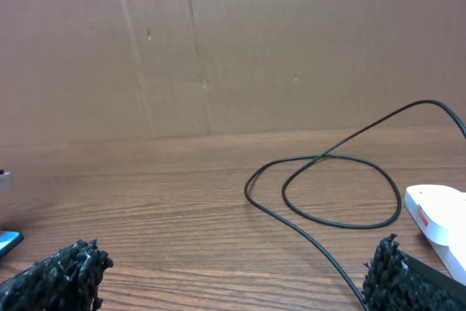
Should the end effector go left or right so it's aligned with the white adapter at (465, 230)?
right

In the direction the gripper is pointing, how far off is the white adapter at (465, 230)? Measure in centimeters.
14.0 centimeters

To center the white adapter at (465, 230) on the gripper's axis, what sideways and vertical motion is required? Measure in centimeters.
right: 21.7 centimeters and down: 10.4 centimeters

